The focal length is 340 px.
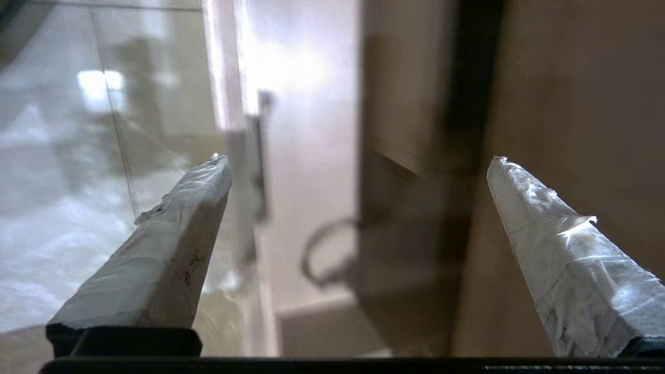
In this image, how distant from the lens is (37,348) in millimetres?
615

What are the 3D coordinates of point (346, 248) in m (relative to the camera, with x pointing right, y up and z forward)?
(0.015, -0.088, 0.485)

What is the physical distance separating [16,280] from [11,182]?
0.646ft

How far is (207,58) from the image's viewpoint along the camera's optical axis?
24.19 inches

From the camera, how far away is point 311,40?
1.256ft

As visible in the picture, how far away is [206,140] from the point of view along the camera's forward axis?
660 mm

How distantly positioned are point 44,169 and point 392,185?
610mm

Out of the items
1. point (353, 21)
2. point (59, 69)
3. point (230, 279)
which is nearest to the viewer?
point (353, 21)

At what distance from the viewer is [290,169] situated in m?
0.419

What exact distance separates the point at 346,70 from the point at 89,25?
45.9cm

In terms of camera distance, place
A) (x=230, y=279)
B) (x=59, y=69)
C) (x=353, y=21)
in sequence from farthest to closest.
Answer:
(x=230, y=279), (x=59, y=69), (x=353, y=21)

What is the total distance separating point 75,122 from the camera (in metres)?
0.580

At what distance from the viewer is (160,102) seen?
614 mm

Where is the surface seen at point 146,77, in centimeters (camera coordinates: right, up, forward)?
(-33.9, 19.8, 59.4)

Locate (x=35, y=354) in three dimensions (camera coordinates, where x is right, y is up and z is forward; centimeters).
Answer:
(-55.2, -30.6, 60.6)

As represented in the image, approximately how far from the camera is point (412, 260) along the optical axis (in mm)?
534

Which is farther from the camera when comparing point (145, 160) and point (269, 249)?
point (145, 160)

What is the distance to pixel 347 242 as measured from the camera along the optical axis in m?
0.483

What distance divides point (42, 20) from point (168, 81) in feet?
0.631

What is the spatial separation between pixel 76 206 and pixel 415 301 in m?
0.637

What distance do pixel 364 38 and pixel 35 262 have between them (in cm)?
72.6

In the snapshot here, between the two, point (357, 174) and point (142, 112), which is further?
point (142, 112)
